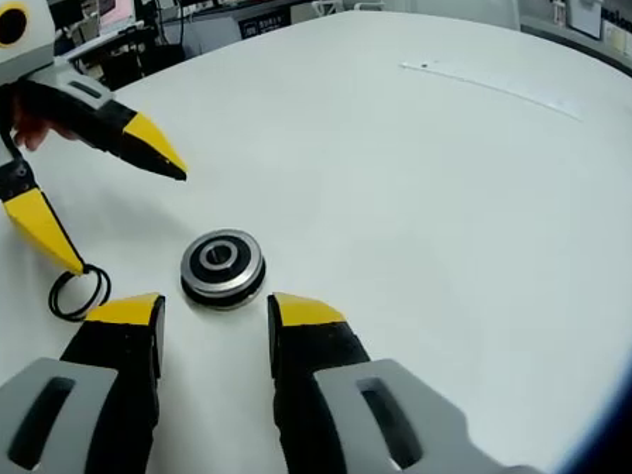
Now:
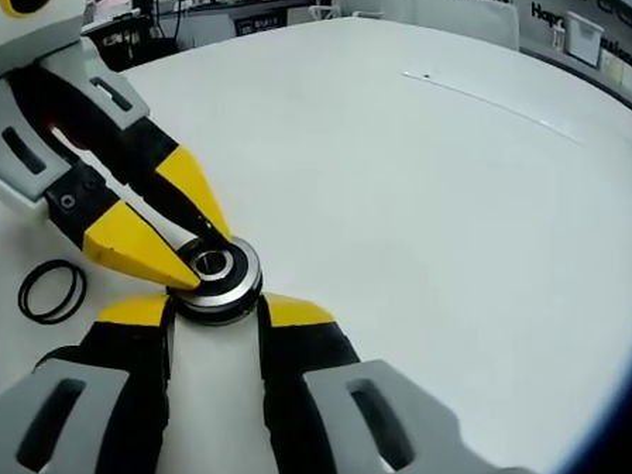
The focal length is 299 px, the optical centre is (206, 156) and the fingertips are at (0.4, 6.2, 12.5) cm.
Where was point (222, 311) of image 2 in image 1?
[227, 296]
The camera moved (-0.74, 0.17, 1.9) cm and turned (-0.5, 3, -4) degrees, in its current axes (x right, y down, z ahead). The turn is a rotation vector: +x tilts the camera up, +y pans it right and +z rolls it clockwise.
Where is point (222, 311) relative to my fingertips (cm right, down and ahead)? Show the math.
Match in image 1: (227, 296)
Lens distortion: significant, but it mostly cancels in the depth
Without the rotation = (227, 296) rotated by (0.5, -3, 4) degrees = (202, 293)
Disparity in x = 202 − 222 = -20 px
Pixels from centre = 202 − 206 = -4 px
Depth = (focal length × move right − pixels from centre × move ahead) / disparity = (299 × (-0.74) − (-4) × 1.9) / (-20) = (-221.26 − (-7.6)) / (-20) = -213.66 / (-20) = 10.7 cm
Right of the camera ≈ 0.6 cm
Down from the camera ≈ 6.1 cm
From the fingertips = (right, down, depth) − fingertips = (0.6, 6.1, 10.7) − (0.4, 6.2, 12.5) = (0.2, -0.1, -1.8) cm
Between the fingers? yes
